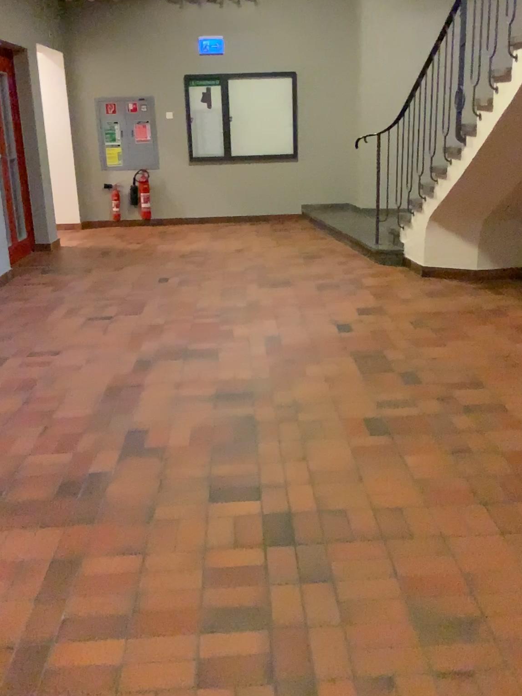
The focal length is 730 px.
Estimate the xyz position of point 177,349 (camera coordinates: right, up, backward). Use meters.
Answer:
(-0.53, -0.01, -4.65)

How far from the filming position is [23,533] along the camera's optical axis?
2626mm

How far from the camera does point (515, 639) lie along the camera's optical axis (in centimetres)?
203

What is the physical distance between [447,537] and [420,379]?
5.06 ft

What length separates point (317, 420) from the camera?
3.49m

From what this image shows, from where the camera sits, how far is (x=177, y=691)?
1.90 meters

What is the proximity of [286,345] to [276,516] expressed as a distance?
2062mm

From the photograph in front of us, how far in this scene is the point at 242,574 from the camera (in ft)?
7.71

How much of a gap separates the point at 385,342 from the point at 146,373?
151cm

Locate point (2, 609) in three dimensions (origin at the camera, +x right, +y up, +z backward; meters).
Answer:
(-0.77, -0.78, -2.24)

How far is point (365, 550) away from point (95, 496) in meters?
1.08

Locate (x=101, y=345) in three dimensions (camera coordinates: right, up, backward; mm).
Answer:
(-1035, 16, -4767)

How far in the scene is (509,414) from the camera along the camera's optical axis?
3.46 metres

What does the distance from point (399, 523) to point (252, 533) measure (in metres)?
0.52

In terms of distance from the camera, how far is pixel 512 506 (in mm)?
2671

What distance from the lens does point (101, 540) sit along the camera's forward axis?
8.43 ft

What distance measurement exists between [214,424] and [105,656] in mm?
1552

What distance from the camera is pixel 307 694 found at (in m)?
1.87
